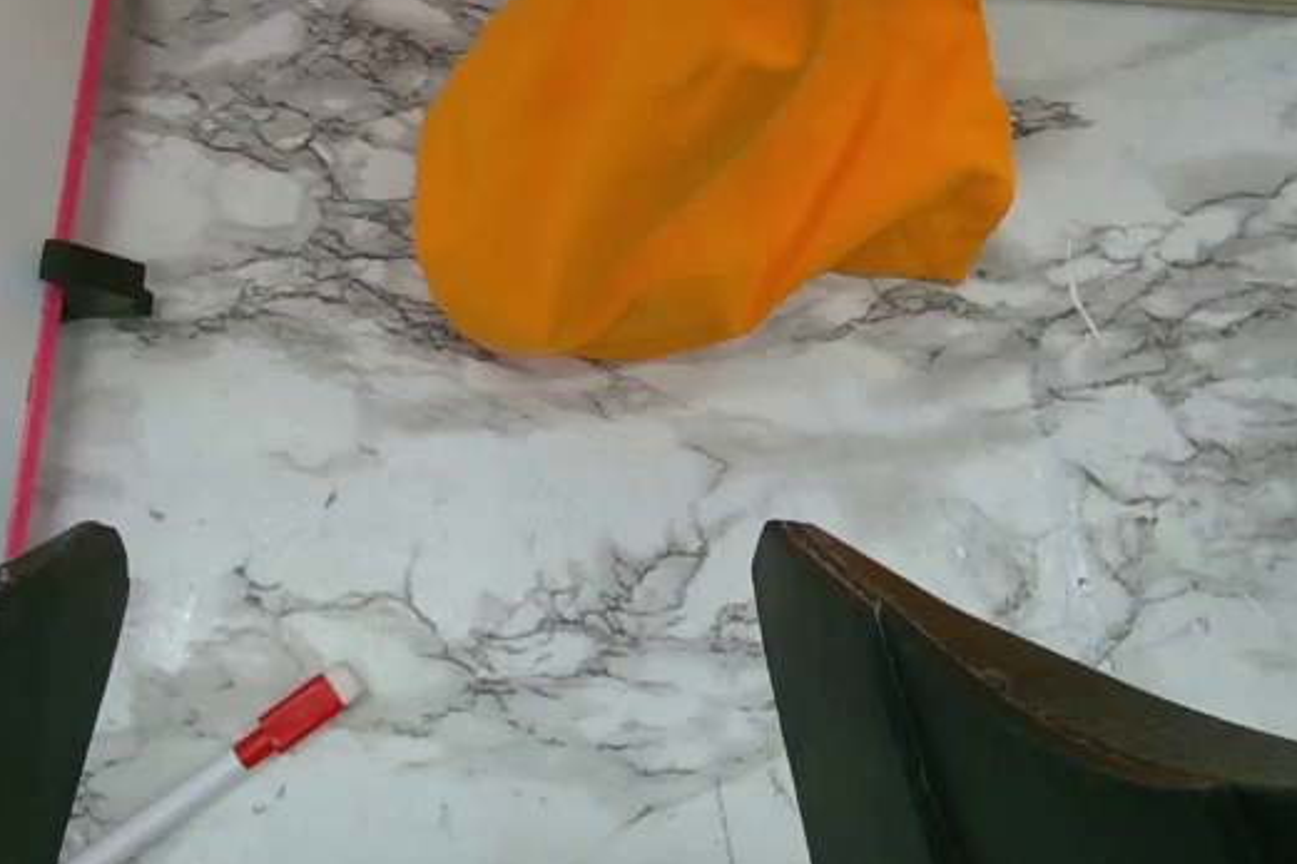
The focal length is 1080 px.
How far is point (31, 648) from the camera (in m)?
0.116
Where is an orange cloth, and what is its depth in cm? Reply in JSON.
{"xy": [718, 123], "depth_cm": 22.0}
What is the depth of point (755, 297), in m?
0.340
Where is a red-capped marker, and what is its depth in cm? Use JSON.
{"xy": [329, 690], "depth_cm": 31.5}
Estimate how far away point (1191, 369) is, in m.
0.363
